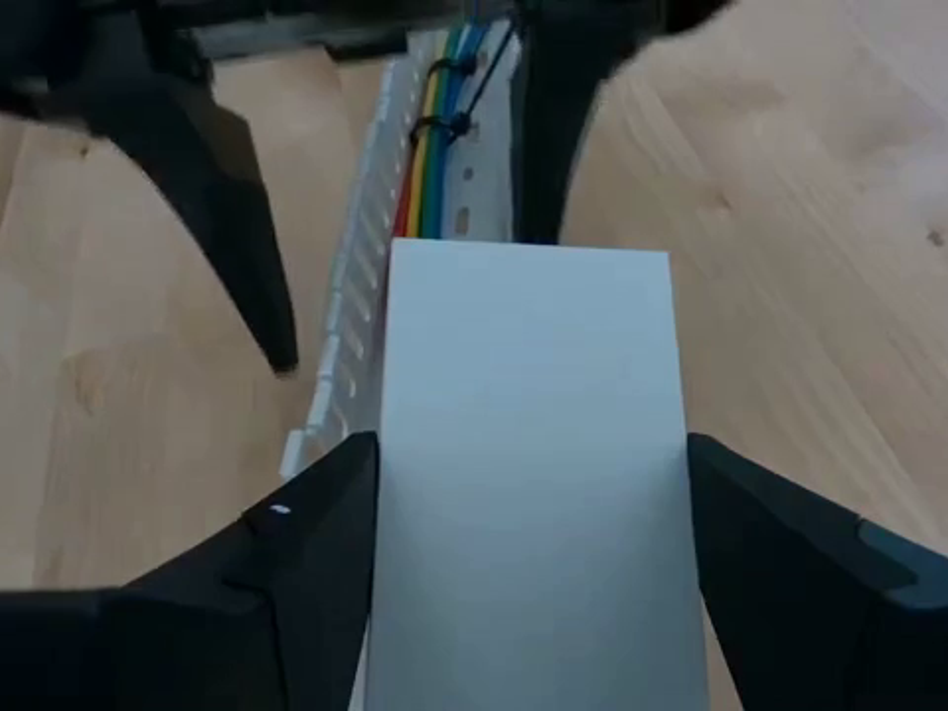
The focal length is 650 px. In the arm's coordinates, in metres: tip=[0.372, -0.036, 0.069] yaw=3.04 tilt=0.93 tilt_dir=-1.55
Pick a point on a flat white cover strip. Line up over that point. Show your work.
Flat white cover strip: pixel (530, 455)
Going straight down, the gripper lands at: (525, 466)
Gap right in the picture ~ 0.001 m
Gap up in the picture ~ 0.000 m
Picture right, in the arm's axes = (cos(yaw), sin(yaw)) = (cos(3.04), sin(3.04)) = (-0.995, 0.101)
Picture up, in the arm's axes = (-sin(yaw), cos(yaw)) = (-0.101, -0.995)
Move = gap right * picture right + gap up * picture up = 0.001 * (-0.995, 0.101) + 0.000 * (-0.101, -0.995) = (-0.001, 0.000) m
New position = tip + move = (0.372, -0.036) + (-0.001, 0.000) = (0.371, -0.036) m
Distance to move = sqrt((-0.001)**2 + 0.000**2) = 0.001 m
Lined up before the move (within 0.02 m)? 0.001 < 0.02, so yes
